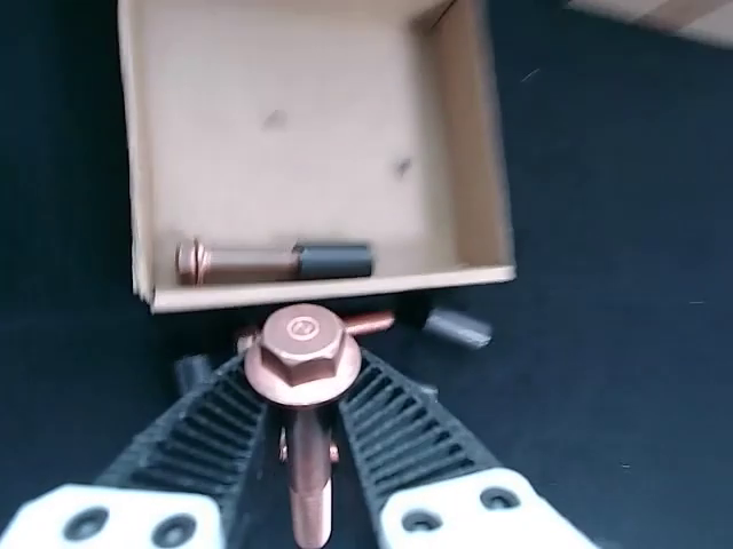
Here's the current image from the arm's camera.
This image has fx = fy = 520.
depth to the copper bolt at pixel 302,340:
0.104 metres
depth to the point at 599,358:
0.275 metres
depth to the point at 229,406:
0.100 metres
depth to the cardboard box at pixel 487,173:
0.250 metres
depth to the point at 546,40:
0.300 metres
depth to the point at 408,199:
0.255 metres
